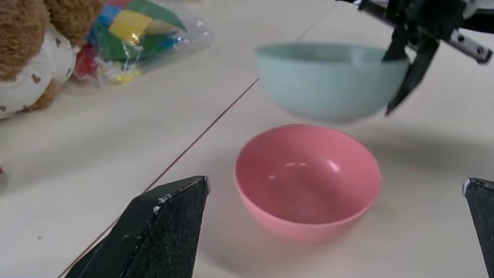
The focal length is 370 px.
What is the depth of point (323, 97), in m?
0.283
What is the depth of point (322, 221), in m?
0.327
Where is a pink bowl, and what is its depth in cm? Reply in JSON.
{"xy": [306, 180], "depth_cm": 36.0}
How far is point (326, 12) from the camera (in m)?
0.715
